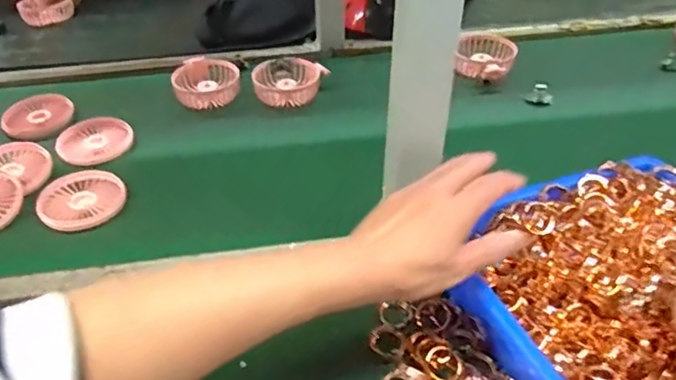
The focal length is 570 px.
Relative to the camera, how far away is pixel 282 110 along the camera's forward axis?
0.757m

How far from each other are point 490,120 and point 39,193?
0.535 m

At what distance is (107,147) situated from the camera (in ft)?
2.167

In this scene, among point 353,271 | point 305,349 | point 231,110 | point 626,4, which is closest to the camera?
point 353,271

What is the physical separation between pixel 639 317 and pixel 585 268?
0.051m

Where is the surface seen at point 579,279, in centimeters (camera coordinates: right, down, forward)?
(18.7, 6.9, 45.6)

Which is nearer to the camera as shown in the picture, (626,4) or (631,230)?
(631,230)

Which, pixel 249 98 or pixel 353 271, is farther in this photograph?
pixel 249 98

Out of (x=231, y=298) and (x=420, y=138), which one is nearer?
(x=231, y=298)

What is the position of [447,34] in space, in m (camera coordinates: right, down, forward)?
(0.075, -0.107, 0.401)

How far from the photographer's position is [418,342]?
0.445 m

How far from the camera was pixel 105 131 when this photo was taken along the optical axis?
0.682 m

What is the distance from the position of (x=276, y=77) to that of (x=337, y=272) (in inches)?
18.83

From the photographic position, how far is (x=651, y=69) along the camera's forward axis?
0.825 meters

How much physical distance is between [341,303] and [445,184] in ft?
0.385

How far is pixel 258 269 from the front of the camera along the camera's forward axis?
1.134 ft

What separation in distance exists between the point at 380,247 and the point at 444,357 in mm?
118

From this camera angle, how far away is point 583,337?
1.431 feet

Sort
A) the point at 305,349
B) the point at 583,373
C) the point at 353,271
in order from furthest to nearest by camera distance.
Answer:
1. the point at 305,349
2. the point at 583,373
3. the point at 353,271

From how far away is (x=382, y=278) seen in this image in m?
0.361

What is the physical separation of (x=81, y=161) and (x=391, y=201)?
42.7 cm

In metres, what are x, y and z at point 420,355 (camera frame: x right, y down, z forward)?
(0.062, 0.125, 0.438)

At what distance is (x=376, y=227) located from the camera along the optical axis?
387 millimetres
